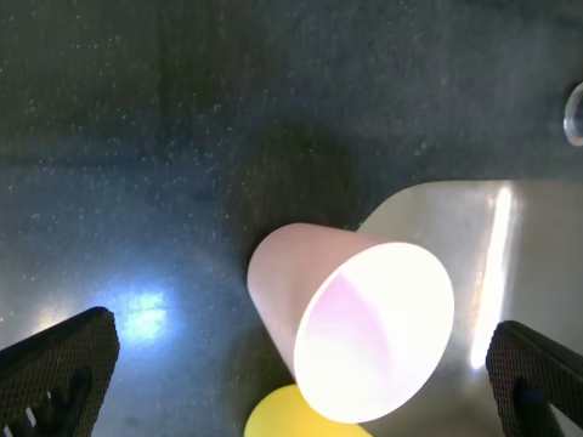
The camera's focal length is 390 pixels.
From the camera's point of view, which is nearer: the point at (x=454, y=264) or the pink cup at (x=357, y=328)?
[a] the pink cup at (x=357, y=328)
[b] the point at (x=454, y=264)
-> a
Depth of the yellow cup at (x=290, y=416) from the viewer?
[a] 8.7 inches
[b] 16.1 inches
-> a
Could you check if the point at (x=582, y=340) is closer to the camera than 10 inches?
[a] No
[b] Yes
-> a
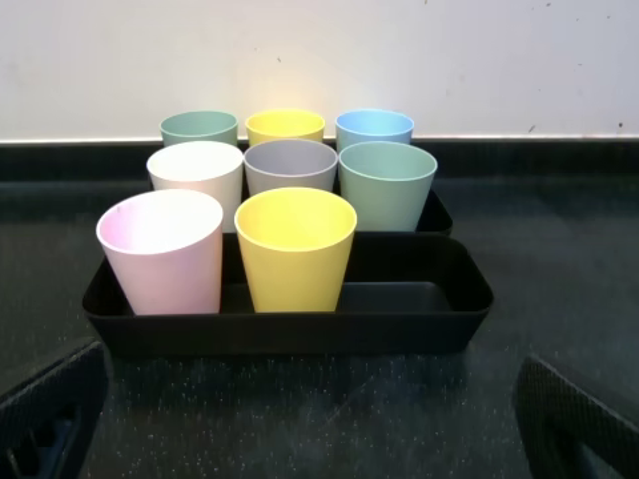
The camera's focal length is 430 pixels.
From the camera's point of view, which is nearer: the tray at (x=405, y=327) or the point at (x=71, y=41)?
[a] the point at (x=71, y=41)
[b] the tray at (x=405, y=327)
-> b
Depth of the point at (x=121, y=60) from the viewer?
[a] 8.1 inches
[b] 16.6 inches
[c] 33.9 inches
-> b
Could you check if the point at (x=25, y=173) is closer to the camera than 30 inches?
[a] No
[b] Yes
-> b
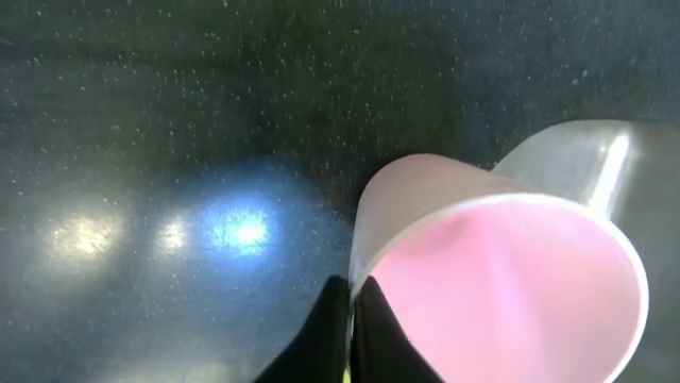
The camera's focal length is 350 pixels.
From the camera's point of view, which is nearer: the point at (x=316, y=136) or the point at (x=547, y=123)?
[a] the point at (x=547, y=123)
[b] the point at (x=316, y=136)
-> b
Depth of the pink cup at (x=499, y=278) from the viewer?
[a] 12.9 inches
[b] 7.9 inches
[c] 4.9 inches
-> c
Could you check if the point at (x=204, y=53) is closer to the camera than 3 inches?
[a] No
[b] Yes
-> a
